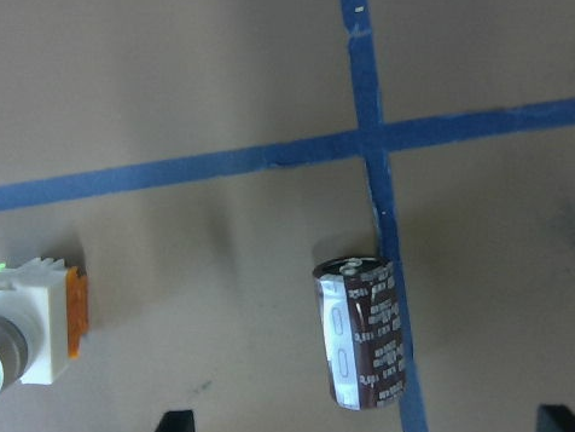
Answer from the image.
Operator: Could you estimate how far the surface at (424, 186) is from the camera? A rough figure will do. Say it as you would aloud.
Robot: Eight inches.
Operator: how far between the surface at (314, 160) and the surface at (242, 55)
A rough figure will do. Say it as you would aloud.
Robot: Two inches.
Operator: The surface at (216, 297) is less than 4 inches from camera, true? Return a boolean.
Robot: False
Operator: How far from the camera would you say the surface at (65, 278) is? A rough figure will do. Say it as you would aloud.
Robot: Eight inches.
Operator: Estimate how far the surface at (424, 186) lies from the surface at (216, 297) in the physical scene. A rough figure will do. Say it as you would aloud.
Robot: Four inches.
